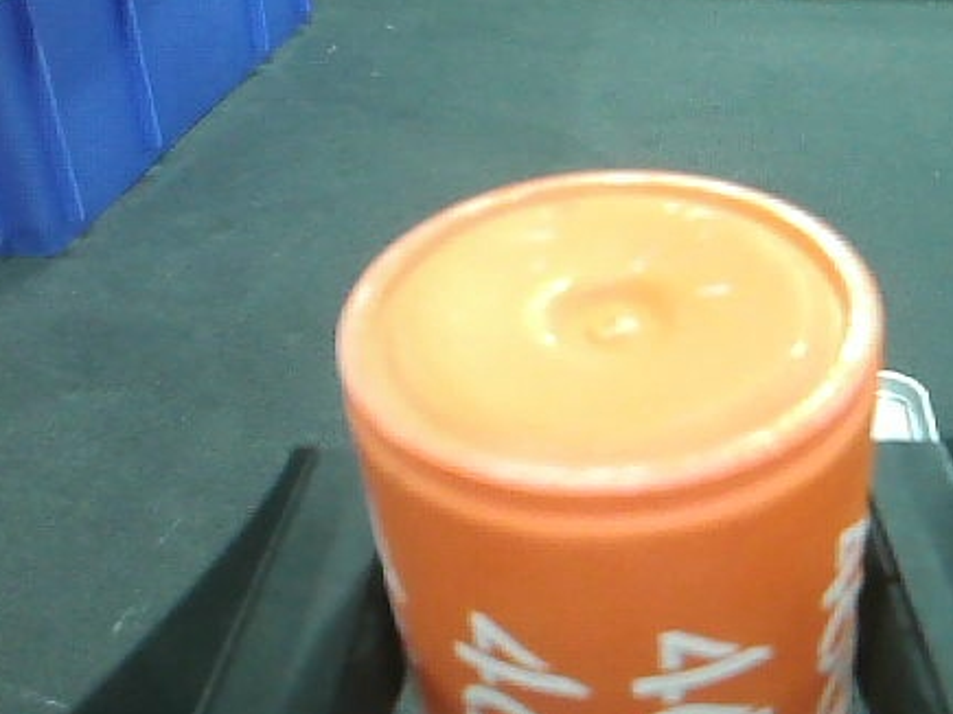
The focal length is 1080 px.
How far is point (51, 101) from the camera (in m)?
0.61
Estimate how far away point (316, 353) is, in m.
0.56
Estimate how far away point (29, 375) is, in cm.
53.7
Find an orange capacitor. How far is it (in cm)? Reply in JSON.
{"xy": [612, 456], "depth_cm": 7.5}
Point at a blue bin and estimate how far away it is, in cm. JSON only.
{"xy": [69, 18], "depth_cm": 61.9}
